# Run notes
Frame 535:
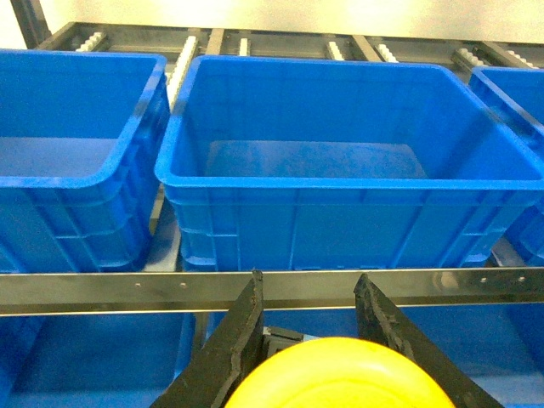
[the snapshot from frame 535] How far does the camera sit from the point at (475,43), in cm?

I'd say 111.2 centimeters.

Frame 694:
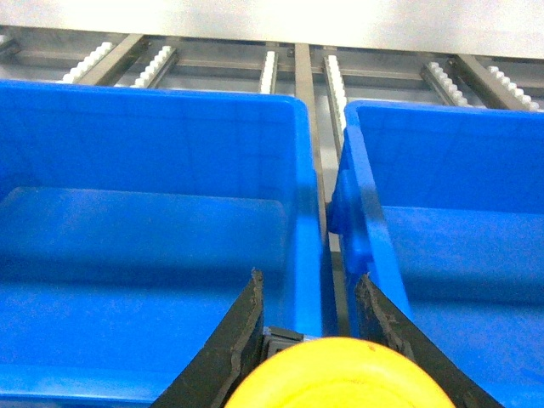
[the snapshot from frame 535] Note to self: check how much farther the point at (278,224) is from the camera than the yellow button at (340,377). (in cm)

It's 30.7 centimeters deeper.

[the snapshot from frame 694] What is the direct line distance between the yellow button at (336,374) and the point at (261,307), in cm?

Approximately 2.6 centimeters.

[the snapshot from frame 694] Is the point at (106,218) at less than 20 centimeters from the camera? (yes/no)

no

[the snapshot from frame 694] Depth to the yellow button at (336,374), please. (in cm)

The depth is 6.5 centimeters.

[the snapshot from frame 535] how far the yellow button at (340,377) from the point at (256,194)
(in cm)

Roughly 27.3 centimeters in a straight line.

